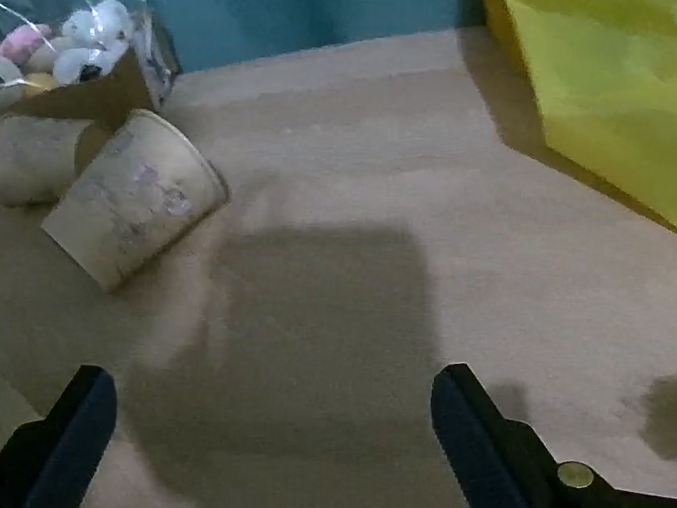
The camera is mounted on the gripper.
Panning which way, right or left, would be sensible if you want the brown paper cup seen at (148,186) centred in the shot?
Answer: left
Moving the brown paper cup away from the photo's centre by pushing: which side is the pusher on, right or left?
Answer: right
